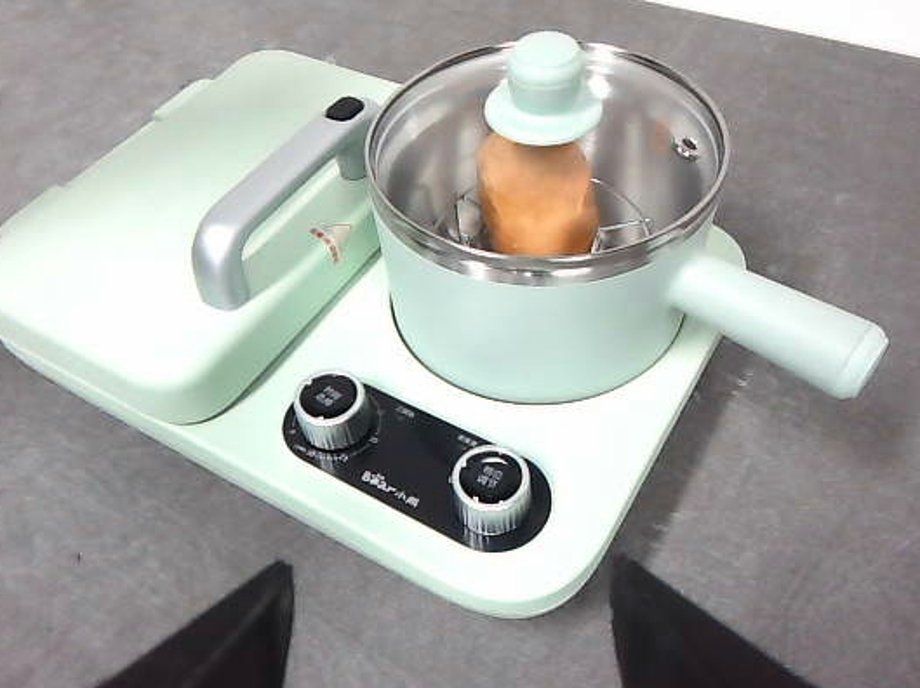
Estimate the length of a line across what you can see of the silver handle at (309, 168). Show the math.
Actual span ≈ 13.2 cm
Edge pixels: (196, 288), (371, 103)
Span in pixels = √((371 − 196)² + (288 − 103)²) = 255 px
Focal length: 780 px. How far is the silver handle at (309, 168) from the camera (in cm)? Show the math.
Distance = focal length × actual span ÷ span in pixels = 780 × 13.2 ÷ 255 = 40.4 cm
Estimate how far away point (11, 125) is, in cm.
64.7
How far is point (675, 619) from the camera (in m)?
0.097
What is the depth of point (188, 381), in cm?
35.8
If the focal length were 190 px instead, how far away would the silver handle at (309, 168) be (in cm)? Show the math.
Distance = focal length × actual span ÷ span in pixels = 190 × 13.2 ÷ 255 = 9.8 cm
